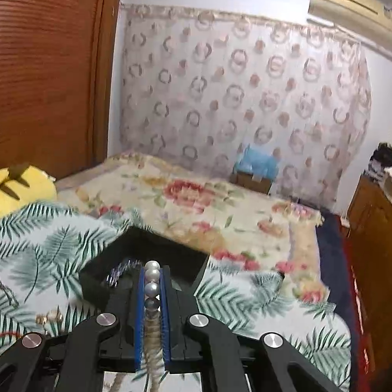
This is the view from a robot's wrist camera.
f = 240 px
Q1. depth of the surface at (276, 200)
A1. 1.39 m

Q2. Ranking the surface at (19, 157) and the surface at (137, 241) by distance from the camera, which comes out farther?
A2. the surface at (19, 157)

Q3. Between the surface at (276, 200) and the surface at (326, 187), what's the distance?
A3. 0.88 m

